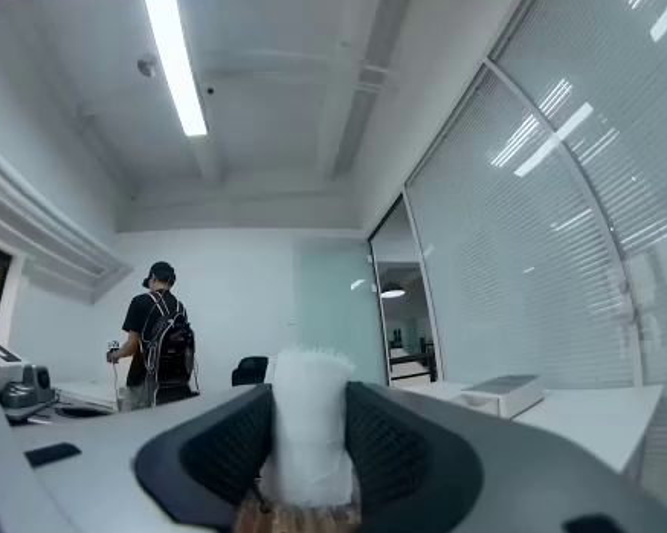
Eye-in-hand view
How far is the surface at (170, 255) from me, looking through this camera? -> About 6 feet from the camera.
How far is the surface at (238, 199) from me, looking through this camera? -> About 8 feet from the camera.
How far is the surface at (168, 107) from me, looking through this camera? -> About 5 feet from the camera.
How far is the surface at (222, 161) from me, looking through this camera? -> About 8 feet from the camera.
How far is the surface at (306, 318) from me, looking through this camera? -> About 7 feet from the camera.
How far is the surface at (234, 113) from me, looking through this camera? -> About 6 feet from the camera.
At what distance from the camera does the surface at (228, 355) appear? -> Approximately 6 feet.
